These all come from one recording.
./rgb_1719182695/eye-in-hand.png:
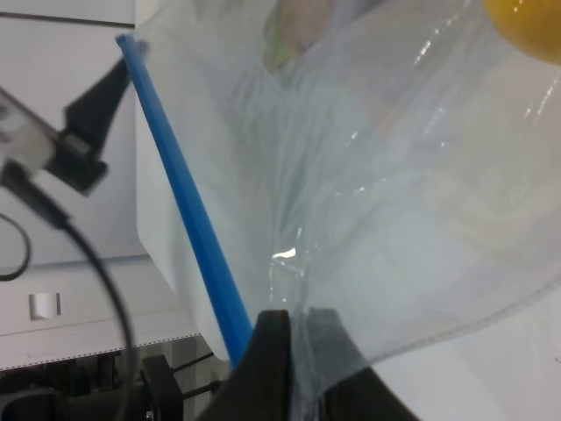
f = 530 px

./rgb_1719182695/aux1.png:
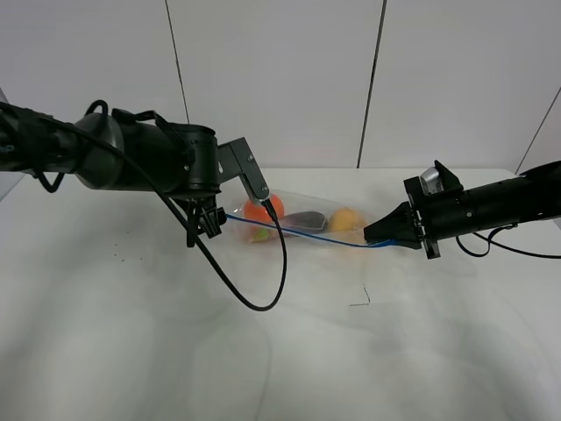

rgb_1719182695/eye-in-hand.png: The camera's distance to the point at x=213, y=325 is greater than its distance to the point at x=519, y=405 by 487 millimetres.
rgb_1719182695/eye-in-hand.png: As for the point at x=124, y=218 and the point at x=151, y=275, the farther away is the point at x=151, y=275.
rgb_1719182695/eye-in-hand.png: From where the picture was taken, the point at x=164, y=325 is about 1516 millimetres away.
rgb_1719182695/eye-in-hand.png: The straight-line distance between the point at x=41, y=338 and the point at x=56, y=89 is 876 millimetres.
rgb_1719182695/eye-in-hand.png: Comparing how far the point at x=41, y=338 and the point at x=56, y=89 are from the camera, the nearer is the point at x=56, y=89.
